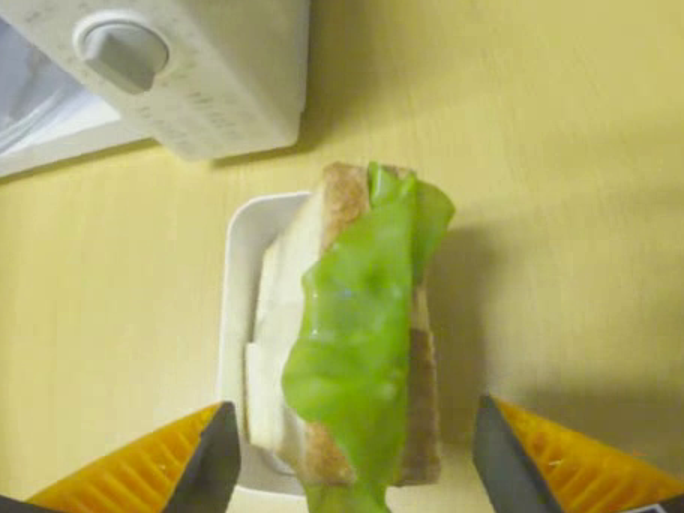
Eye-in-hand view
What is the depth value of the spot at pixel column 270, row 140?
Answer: 26.1 cm
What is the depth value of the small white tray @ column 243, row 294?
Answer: 23.2 cm
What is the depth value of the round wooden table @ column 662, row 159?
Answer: 20.8 cm
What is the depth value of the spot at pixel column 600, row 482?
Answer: 9.0 cm
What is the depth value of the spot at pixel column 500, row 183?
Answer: 23.4 cm
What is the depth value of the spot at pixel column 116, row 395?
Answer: 27.0 cm
